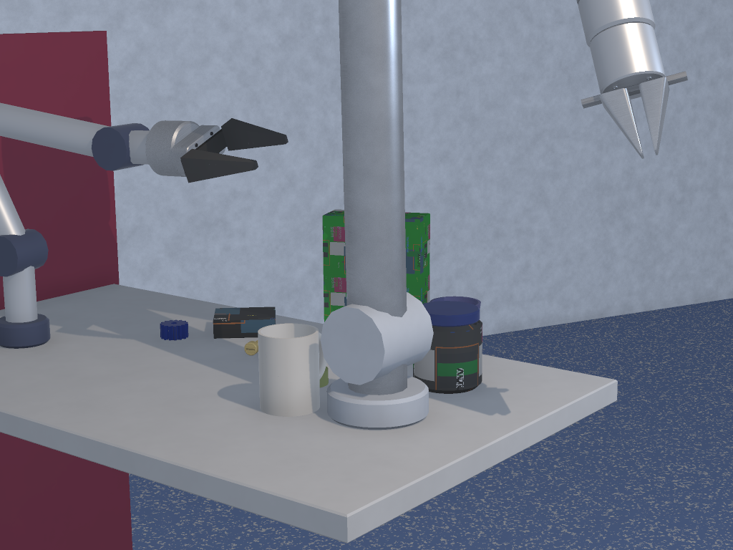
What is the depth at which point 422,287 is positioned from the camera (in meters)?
1.73

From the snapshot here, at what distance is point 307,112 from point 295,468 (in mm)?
3466

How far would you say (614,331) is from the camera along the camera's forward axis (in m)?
5.33

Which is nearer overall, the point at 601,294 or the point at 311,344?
the point at 311,344

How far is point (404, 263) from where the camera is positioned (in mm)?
1481

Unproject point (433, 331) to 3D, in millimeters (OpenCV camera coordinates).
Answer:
(83, 71, 1589)

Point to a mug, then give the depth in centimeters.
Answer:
(290, 369), 151.2 centimeters

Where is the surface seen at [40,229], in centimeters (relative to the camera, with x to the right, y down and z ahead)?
(-53.6, -7.5, 210.7)

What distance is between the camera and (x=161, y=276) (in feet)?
15.01

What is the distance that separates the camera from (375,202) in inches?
56.79

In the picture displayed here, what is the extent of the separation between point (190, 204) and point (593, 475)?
1756mm

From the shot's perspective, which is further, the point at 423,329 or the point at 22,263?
the point at 22,263

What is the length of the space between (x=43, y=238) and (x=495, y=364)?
2.217 ft

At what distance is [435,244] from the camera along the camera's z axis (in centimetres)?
509.0

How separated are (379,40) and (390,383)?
1.288 feet

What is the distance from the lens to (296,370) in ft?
4.97

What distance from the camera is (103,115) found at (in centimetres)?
218.2

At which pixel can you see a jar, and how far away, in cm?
[452,349], 158.9 cm

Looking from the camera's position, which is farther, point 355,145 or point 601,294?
point 601,294
